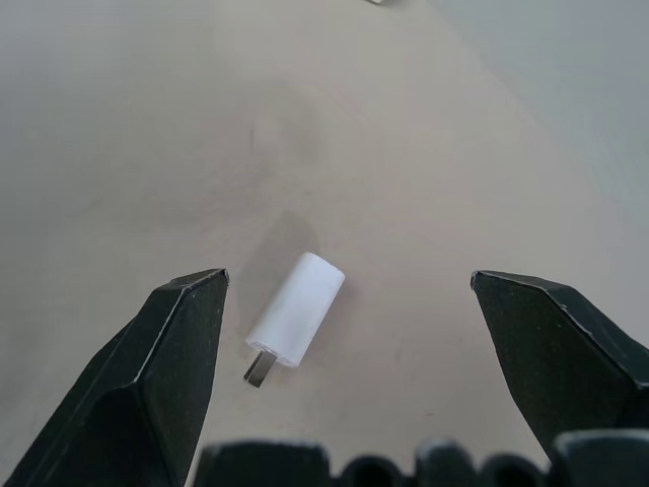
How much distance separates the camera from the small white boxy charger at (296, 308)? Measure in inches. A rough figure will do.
Around 7 inches
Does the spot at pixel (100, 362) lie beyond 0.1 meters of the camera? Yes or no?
No
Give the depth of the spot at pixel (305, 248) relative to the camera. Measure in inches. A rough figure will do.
Around 8 inches
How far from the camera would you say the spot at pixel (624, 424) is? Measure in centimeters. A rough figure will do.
Around 6 centimeters
